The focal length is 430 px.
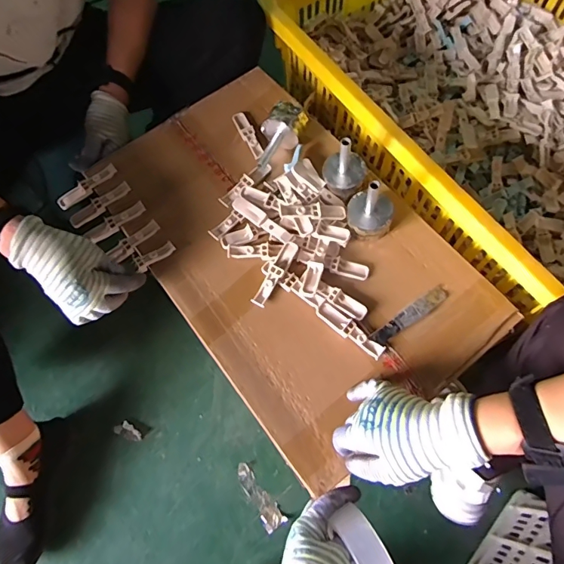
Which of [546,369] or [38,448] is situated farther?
[38,448]

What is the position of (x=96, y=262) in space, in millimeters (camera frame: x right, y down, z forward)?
(-239, -25, 548)

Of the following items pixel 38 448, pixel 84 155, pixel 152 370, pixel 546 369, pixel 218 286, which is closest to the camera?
pixel 546 369

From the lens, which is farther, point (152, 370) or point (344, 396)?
point (152, 370)

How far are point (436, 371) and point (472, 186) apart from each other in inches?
16.98

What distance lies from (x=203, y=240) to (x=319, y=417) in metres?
0.291

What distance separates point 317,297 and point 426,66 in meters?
0.622

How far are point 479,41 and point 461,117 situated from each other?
0.246 meters

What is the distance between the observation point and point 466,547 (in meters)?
0.772

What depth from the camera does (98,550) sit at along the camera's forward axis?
0.790 meters

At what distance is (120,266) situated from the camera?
1.911ft

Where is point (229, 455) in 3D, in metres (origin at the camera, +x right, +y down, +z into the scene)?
(-0.102, 0.339, 0.843)

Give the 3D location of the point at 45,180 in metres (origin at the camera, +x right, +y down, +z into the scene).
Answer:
(-0.439, -0.189, 0.788)

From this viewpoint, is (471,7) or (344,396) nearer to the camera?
(344,396)

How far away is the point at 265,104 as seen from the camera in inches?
28.68

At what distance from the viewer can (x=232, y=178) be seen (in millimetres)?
667

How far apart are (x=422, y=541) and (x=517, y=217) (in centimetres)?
60.8

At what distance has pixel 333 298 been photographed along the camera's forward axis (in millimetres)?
581

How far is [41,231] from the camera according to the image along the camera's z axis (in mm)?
515

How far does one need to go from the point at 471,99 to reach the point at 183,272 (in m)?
0.635

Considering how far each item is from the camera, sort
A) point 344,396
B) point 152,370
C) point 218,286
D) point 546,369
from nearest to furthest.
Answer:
point 546,369, point 344,396, point 218,286, point 152,370

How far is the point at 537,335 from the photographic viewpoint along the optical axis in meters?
0.460

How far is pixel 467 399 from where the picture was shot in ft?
1.356
